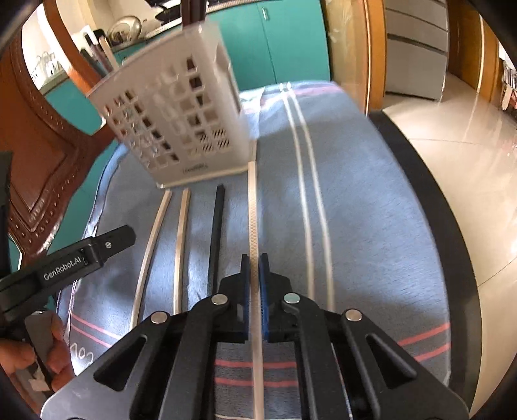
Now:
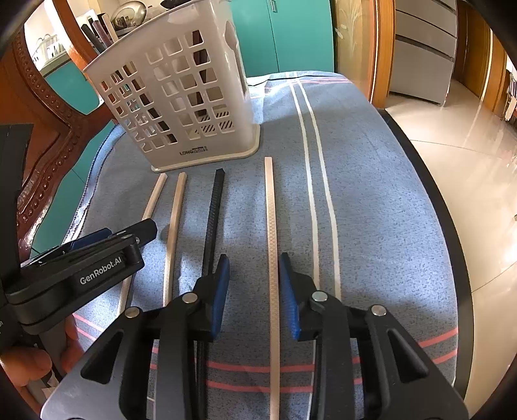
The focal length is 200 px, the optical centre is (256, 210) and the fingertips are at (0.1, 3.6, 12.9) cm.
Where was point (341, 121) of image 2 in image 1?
[333, 131]
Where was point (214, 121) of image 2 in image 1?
[213, 141]
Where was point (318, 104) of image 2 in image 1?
[311, 115]
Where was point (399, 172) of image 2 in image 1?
[389, 178]
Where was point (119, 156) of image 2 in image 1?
[125, 174]
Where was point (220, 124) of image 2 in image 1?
[218, 143]
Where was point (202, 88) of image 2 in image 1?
[199, 110]
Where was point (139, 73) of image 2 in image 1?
[140, 98]
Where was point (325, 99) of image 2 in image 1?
[318, 110]
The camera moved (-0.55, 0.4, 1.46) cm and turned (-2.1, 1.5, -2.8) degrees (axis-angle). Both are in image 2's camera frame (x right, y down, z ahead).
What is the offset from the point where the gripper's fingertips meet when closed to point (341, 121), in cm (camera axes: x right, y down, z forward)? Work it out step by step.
In image 1: (333, 131)
Lens distortion: too large to triangulate
Estimated depth ≈ 18.4 cm
Right of the camera ≈ 9.1 cm
Down from the camera ≈ -9.5 cm
From the fingertips = (right, down, depth) − fingertips = (9.1, -9.5, 18.4) − (0.1, 3.6, 12.9) = (9.0, -13.1, 5.5) cm
Between the fingers? no
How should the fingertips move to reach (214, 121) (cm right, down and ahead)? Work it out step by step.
In image 1: (213, 141)
Lens distortion: small
Without the rotation = (213, 141) rotated by (2.1, -1.5, 2.8) degrees = (211, 130)
Shift in y = 130 − 121 = 9 px, too small to triangulate
Estimated depth ≈ 16.3 cm
Right of the camera ≈ -3.7 cm
Down from the camera ≈ -7.9 cm
From the fingertips = (right, down, depth) − fingertips = (-3.7, -7.9, 16.3) − (0.1, 3.6, 12.9) = (-3.8, -11.5, 3.4) cm
Between the fingers? no
